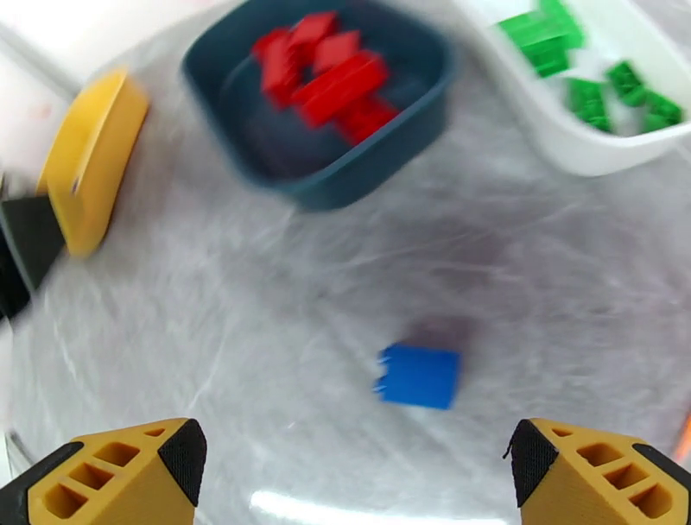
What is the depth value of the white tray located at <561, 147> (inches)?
7in
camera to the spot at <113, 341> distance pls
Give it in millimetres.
292mm
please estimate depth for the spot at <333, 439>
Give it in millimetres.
216mm
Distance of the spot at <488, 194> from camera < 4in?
no
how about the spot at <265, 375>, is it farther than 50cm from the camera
no
